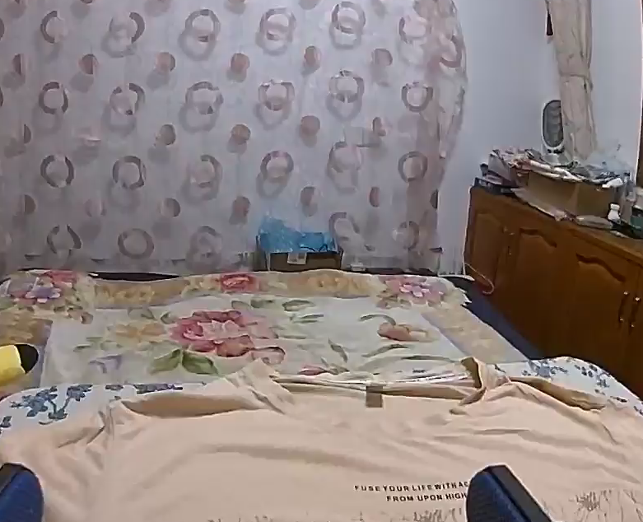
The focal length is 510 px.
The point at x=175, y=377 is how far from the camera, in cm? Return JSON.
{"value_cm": 98}
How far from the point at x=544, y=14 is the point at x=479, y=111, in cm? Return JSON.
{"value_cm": 71}
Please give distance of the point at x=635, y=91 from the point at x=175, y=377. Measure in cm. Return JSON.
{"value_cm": 209}
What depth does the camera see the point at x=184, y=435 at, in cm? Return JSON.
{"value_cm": 37}
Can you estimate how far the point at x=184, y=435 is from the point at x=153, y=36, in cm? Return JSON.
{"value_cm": 197}
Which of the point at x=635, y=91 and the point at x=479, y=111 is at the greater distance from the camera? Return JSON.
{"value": "point at x=479, y=111"}
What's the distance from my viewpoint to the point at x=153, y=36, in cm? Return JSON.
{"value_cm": 191}
